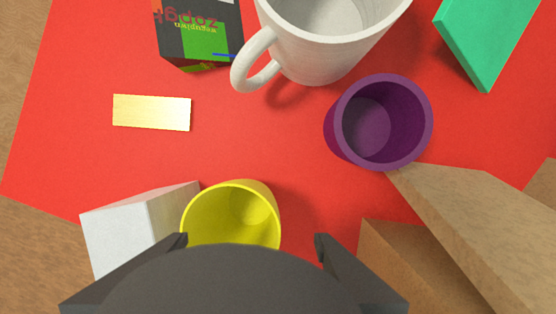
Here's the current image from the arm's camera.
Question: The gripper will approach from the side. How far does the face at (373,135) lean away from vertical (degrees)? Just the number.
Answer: 90

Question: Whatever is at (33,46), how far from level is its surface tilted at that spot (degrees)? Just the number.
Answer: 90

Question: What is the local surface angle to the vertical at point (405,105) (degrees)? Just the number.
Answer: 0

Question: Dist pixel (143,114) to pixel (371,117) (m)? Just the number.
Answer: 0.198

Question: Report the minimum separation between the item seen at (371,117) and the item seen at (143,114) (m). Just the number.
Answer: 0.117

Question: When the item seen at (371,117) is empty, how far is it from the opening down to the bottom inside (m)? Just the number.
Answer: 0.051

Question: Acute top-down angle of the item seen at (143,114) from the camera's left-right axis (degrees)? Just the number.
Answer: 4

